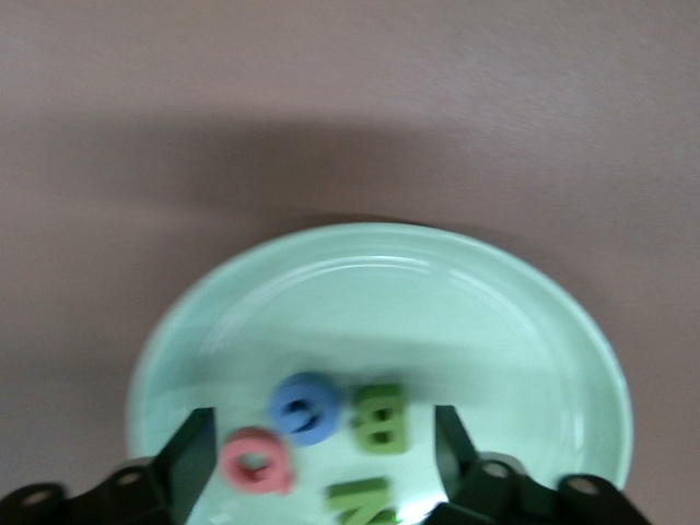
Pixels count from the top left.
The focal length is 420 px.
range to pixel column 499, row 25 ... 0.143 m
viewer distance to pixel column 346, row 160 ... 0.160 m
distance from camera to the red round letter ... 0.199 m
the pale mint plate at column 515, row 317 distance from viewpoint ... 0.167 m
